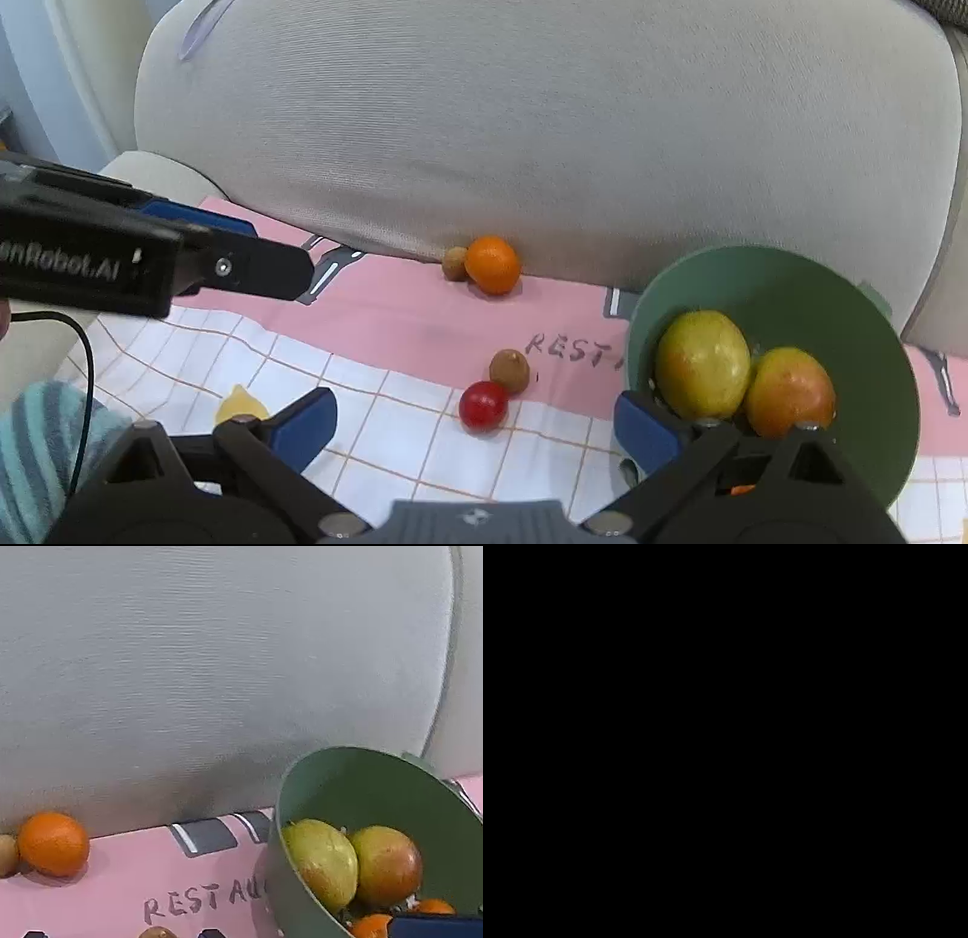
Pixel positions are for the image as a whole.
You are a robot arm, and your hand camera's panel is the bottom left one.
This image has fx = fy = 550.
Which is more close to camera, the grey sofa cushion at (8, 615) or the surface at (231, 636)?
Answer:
The grey sofa cushion at (8, 615)
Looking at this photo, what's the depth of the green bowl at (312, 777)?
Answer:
15.8 inches
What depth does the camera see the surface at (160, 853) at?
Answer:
14.6 inches
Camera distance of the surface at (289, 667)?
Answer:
15.6 inches
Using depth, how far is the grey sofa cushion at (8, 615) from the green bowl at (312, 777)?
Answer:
9.2 inches
